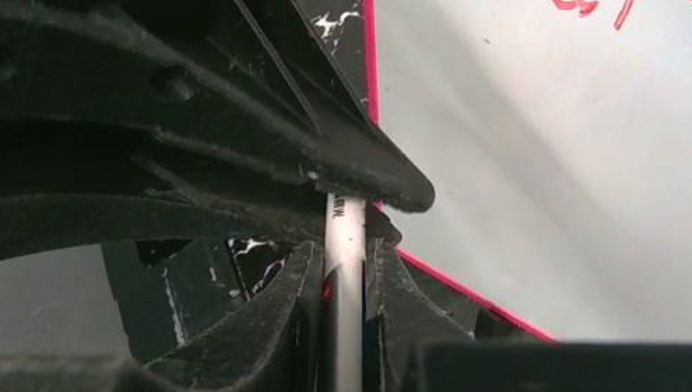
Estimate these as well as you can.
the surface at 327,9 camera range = 0.513 meters
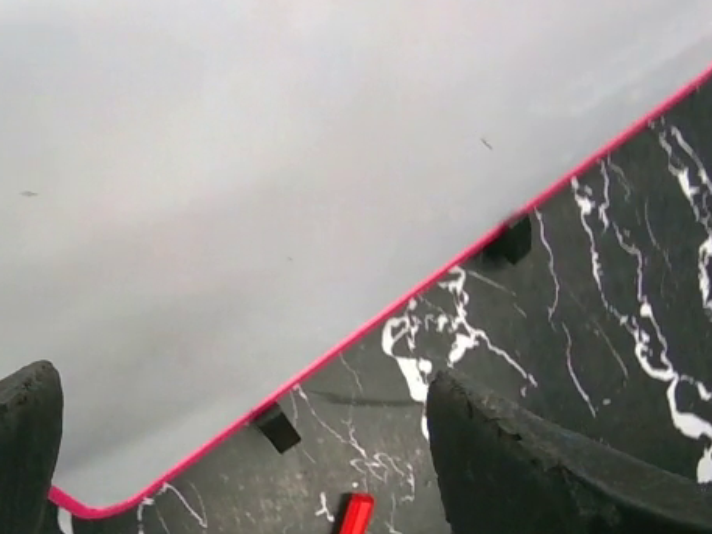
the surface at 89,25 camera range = 0.155 meters
